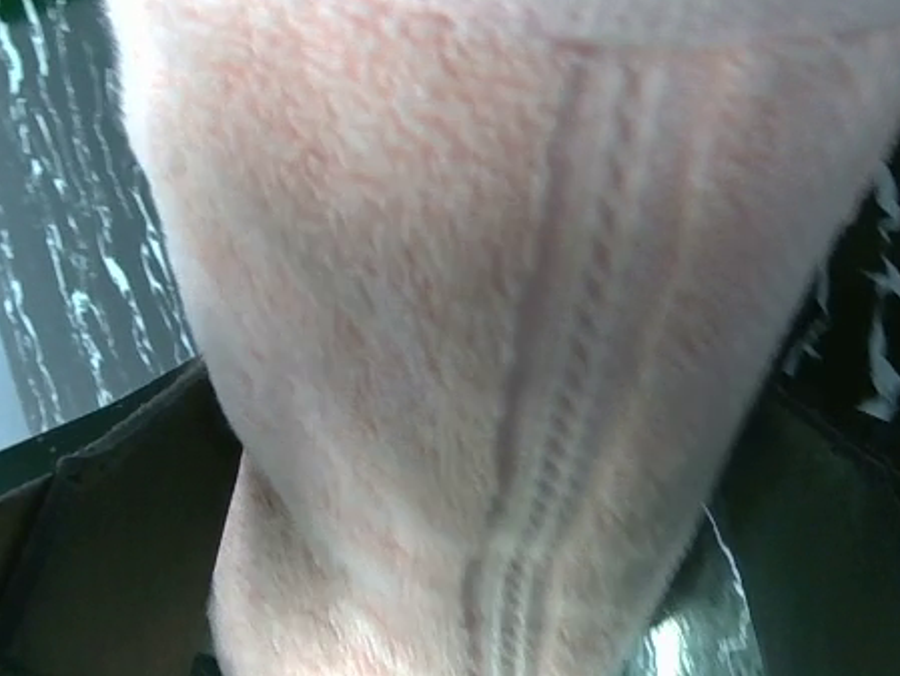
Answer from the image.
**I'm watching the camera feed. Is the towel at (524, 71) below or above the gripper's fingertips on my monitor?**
above

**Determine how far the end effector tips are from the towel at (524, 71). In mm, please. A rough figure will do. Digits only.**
90

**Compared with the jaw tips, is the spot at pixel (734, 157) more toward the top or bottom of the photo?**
top

